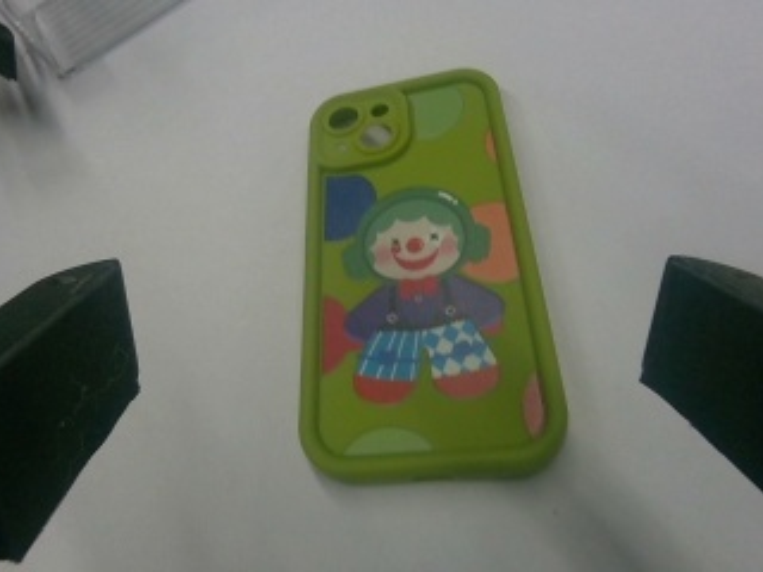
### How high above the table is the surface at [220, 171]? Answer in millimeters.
0

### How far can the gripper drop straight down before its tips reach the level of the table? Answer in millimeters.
57

